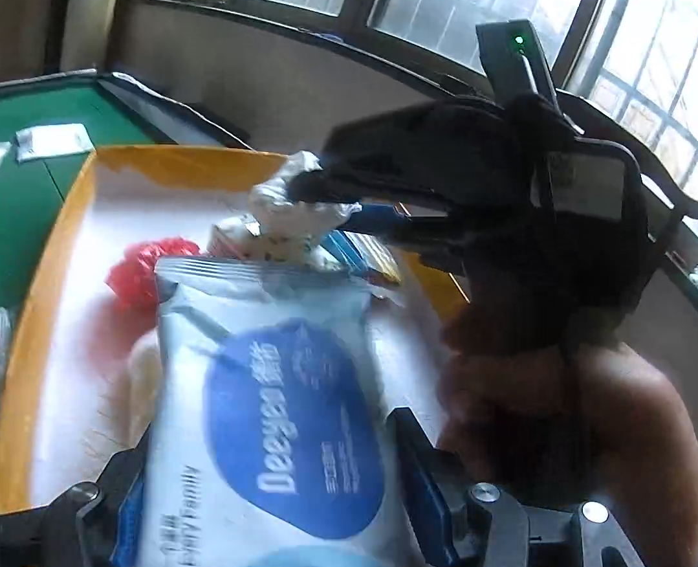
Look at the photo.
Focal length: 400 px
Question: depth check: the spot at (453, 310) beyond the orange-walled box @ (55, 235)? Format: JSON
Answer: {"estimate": true}

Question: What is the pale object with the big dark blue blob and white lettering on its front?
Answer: It is a soft plastic packet labelled Deeyeo.

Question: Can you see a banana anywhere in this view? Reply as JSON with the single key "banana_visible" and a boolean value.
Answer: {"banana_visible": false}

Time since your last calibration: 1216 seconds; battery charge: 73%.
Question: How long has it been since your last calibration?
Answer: 1216 seconds

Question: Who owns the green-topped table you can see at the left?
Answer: Can't tell from the photo.

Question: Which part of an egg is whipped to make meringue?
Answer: The egg white

